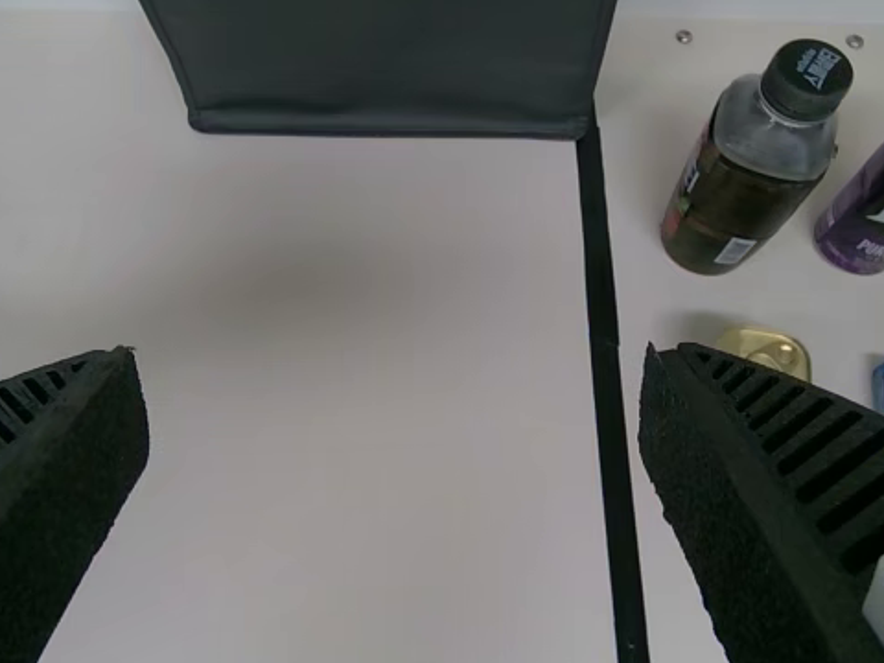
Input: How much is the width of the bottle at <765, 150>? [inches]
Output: 2.6 in
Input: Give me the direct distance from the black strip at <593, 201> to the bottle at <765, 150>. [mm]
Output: 152 mm
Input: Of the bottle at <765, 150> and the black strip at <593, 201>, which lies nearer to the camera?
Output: The bottle
